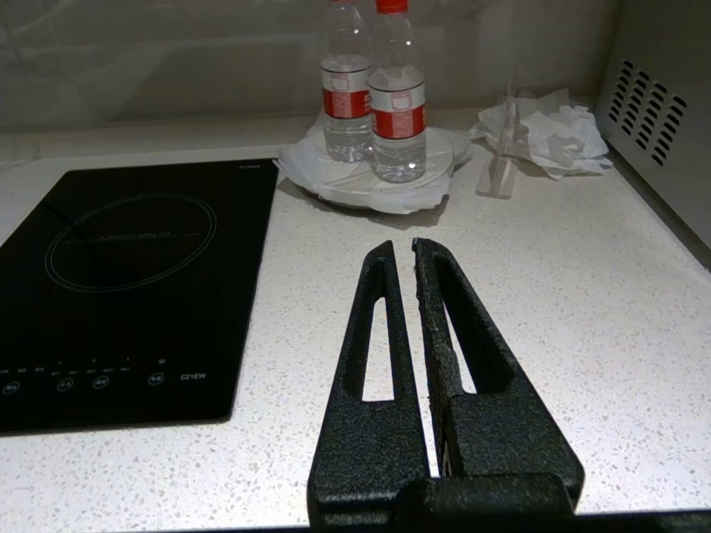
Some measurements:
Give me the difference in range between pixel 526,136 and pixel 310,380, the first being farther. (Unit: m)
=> 0.221
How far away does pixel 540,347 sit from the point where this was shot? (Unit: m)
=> 0.423
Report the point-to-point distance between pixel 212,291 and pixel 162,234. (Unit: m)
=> 0.133
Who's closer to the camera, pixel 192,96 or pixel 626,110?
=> pixel 626,110
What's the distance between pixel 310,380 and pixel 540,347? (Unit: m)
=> 0.207
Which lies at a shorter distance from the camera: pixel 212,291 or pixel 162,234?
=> pixel 212,291
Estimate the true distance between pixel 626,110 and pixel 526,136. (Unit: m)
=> 0.131
